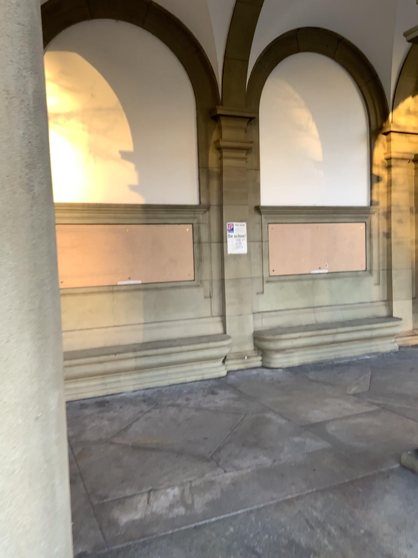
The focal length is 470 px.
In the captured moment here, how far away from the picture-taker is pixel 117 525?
2785mm

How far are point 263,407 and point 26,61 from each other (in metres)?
4.15

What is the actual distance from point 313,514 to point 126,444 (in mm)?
1717

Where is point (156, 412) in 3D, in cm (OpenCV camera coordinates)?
(-52, 142, 475)

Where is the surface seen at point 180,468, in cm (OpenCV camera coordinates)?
(-21, 146, 348)

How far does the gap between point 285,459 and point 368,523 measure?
0.90 metres

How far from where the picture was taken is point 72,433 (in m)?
4.14

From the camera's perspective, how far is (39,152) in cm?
135

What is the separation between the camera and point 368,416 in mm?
4410

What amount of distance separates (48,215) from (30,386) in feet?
1.61

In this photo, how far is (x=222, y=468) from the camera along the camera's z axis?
11.4 feet

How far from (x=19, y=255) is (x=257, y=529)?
7.32ft

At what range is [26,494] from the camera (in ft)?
4.29

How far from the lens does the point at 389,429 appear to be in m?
4.07

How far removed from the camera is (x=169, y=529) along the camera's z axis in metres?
2.73

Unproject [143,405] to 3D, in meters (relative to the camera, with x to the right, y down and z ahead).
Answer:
(-0.69, 1.42, 4.98)

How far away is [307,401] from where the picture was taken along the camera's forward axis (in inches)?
195

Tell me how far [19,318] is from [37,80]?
0.69 meters
